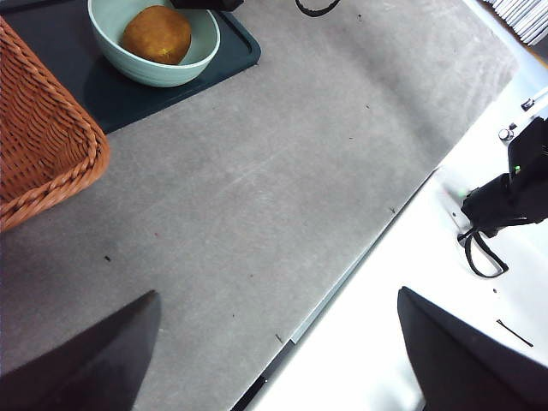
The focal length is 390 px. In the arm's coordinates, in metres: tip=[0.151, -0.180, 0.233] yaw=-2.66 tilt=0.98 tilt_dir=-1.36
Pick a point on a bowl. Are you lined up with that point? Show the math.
Bowl: pixel (145, 73)
Going straight down, the gripper lands at: (178, 390)
Gap right in the picture ≈ -0.074 m
Gap up in the picture ≈ 0.261 m
Picture right, in the arm's axes = (cos(yaw), sin(yaw)) = (cos(-2.66), sin(-2.66)) = (-0.886, -0.463)
Picture up, in the arm's axes = (-sin(yaw), cos(yaw)) = (0.463, -0.886)
Move = gap right × picture right + gap up × picture up = -0.074 × (-0.886, -0.463) + 0.261 × (0.463, -0.886) = (0.186, -0.197) m
New position = tip + move = (0.151, -0.180) + (0.186, -0.197) = (0.337, -0.377) m
Distance to move = √(0.186² + (-0.197)²) = 0.271 m
Lined up (within 0.02 m)? 0.271 ≥ 0.02, so no
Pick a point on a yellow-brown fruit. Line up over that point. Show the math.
Yellow-brown fruit: pixel (155, 34)
Going straight down, the gripper lands at: (178, 390)
Gap right in the picture ≈ -0.073 m
Gap up in the picture ≈ 0.297 m
Picture right, in the arm's axes = (cos(yaw), sin(yaw)) = (cos(-2.66), sin(-2.66)) = (-0.886, -0.463)
Picture up, in the arm's axes = (-sin(yaw), cos(yaw)) = (0.463, -0.886)
Move = gap right × picture right + gap up × picture up = -0.073 × (-0.886, -0.463) + 0.297 × (0.463, -0.886) = (0.202, -0.229) m
New position = tip + move = (0.151, -0.180) + (0.202, -0.229) = (0.353, -0.409) m
Distance to move = √(0.202² + (-0.229)²) = 0.305 m
Lined up before the move (within 0.02 m)? 0.305 ≥ 0.02, so no
